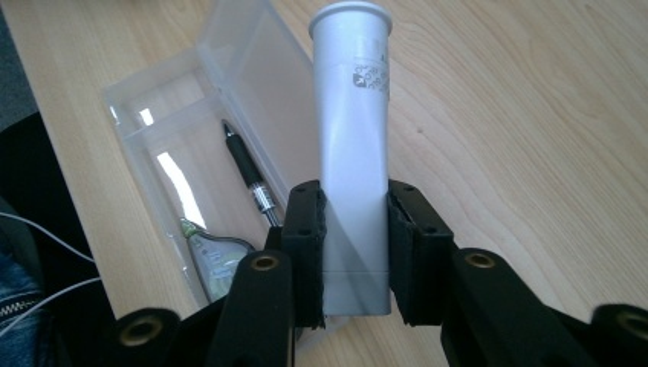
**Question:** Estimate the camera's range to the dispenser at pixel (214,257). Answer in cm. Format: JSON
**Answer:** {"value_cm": 21.1}

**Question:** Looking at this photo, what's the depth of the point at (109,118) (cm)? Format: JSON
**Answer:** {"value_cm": 23.7}

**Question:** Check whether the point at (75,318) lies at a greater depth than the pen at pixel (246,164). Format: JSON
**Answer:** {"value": true}

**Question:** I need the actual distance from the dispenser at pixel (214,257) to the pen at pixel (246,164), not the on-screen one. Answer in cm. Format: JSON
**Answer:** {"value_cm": 6.3}

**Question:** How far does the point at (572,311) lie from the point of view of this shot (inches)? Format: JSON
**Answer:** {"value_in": 8.0}

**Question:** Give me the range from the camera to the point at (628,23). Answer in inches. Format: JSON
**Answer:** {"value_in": 10.3}

